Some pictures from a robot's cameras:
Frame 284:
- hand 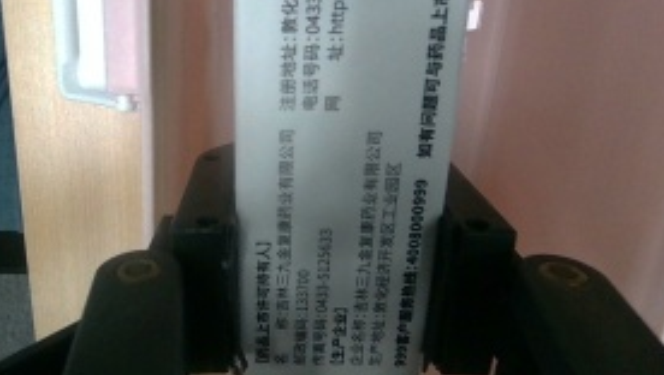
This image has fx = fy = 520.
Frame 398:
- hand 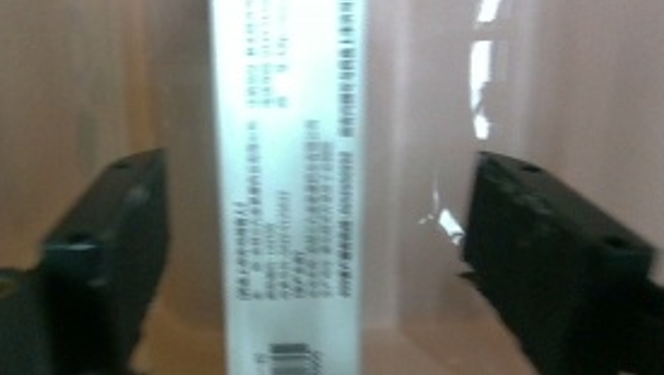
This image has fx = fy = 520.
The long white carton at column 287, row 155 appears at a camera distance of 98 mm.
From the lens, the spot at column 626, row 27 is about 176 mm away.
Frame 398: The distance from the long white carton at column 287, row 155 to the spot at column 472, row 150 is 118 mm.
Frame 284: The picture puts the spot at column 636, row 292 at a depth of 180 mm.
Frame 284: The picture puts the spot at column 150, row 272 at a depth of 69 mm.
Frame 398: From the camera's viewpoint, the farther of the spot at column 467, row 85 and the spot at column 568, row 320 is the spot at column 467, row 85.
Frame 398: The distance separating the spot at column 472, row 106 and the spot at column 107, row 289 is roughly 158 mm.
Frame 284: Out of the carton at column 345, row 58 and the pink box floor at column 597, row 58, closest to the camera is the carton.
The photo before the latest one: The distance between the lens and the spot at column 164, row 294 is 65 mm.
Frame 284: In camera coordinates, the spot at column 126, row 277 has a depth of 68 mm.
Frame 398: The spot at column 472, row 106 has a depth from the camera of 195 mm.
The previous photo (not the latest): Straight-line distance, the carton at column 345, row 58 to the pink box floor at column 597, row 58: 171 mm.
